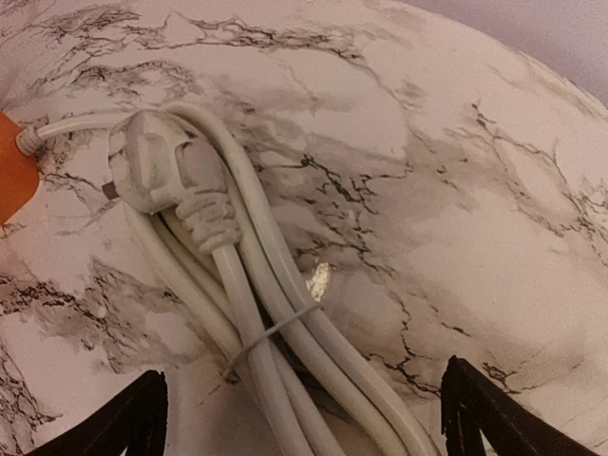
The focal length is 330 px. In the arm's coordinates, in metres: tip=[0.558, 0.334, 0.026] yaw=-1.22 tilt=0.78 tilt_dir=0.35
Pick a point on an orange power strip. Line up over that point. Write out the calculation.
Orange power strip: pixel (20, 180)
Where the gripper would land: (299, 391)
Gap right in the picture ≈ -0.136 m
Gap up in the picture ≈ 0.082 m
Picture right, in the arm's axes = (cos(yaw), sin(yaw)) = (cos(-1.22), sin(-1.22)) = (0.344, -0.939)
Picture up, in the arm's axes = (-sin(yaw), cos(yaw)) = (0.939, 0.344)
Move = gap right × picture right + gap up × picture up = -0.136 × (0.344, -0.939) + 0.082 × (0.939, 0.344) = (0.030, 0.156) m
Goal = tip + move = (0.558, 0.334) + (0.030, 0.156) = (0.588, 0.490) m
Distance to move = √(0.030² + 0.156²) = 0.159 m
Lined up before moving (within 0.02 m)? 0.159 ≥ 0.02, so no
